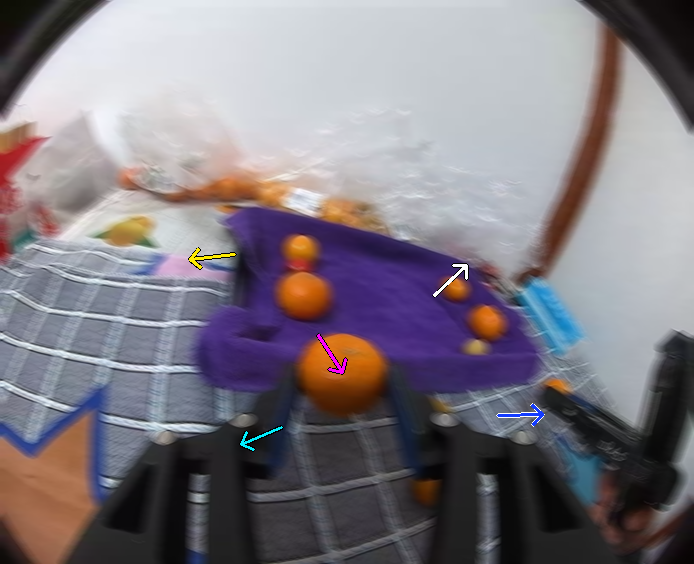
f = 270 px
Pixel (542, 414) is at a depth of 22.1 cm.
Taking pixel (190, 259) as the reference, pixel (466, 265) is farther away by 16.5 cm.
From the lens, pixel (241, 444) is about 6.6 cm away.
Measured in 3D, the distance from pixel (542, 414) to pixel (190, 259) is 41.0 cm.
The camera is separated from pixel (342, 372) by 10.5 cm.
